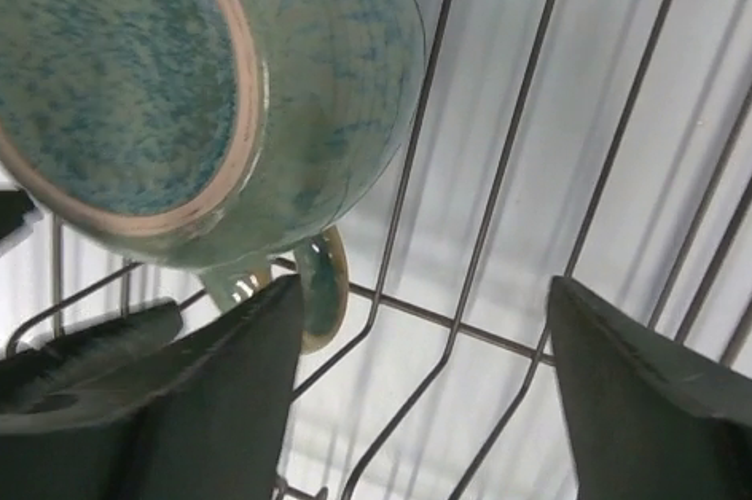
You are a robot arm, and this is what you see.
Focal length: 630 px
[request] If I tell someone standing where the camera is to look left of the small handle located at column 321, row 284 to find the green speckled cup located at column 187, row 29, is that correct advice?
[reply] yes
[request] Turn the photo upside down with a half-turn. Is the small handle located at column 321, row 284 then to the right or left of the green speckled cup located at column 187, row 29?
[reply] left
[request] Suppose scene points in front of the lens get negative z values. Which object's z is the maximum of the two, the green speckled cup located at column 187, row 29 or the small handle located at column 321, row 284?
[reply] the green speckled cup
